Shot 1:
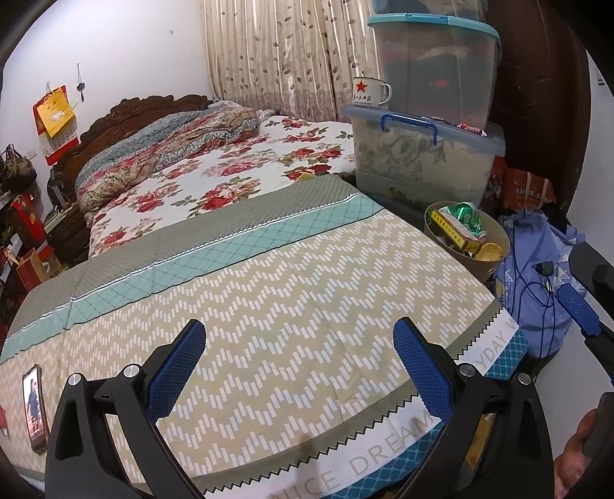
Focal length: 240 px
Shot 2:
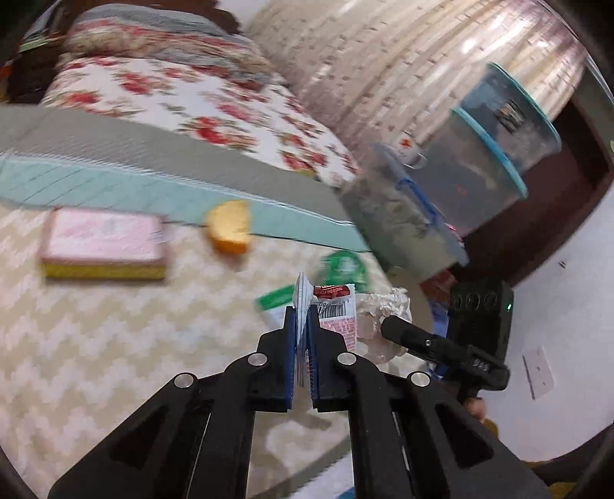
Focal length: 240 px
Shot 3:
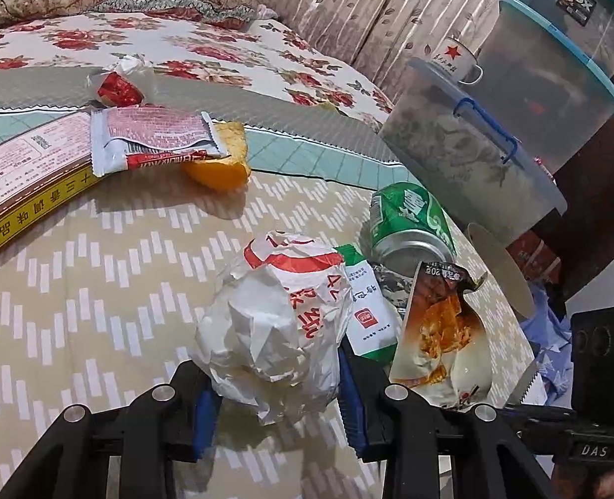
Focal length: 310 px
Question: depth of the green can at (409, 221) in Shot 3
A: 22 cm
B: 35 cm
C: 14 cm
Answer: A

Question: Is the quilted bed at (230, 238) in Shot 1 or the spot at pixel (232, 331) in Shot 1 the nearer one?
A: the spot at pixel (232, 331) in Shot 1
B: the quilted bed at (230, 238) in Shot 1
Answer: A

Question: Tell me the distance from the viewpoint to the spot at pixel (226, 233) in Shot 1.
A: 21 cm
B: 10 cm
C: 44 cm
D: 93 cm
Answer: C

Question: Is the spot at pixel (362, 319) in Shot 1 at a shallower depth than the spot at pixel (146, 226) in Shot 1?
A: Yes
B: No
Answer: A

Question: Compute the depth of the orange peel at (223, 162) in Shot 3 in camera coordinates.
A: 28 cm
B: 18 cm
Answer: B

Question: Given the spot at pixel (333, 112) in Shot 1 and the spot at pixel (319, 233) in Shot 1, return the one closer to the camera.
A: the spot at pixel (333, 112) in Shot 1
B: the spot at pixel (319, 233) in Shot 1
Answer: B

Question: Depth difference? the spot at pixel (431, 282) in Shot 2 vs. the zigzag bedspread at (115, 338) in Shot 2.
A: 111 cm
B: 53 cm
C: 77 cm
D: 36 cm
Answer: A

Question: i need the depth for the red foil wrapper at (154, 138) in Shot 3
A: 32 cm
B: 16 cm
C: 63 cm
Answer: B

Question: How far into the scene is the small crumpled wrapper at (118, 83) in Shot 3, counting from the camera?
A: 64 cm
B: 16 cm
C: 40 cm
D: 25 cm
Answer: B

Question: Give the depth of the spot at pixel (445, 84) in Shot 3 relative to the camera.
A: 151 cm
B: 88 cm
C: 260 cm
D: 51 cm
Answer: D

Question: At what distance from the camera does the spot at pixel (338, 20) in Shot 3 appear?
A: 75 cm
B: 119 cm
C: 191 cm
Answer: B

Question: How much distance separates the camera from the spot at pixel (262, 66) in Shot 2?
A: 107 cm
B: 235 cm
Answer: A

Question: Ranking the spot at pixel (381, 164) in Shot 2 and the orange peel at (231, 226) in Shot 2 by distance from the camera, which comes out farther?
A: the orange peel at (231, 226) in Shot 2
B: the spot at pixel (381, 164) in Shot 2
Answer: B

